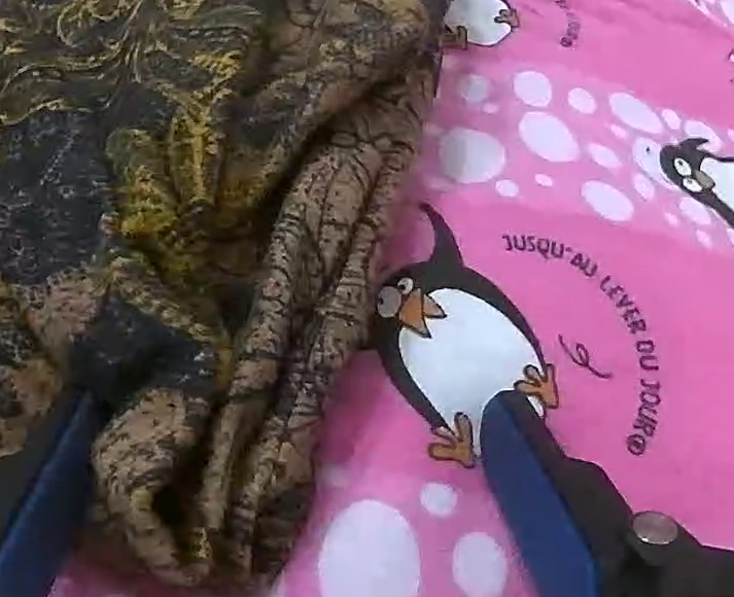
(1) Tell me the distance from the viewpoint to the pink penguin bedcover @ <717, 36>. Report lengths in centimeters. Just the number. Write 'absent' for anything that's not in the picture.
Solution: 21.6
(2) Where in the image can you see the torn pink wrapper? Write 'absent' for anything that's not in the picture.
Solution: absent
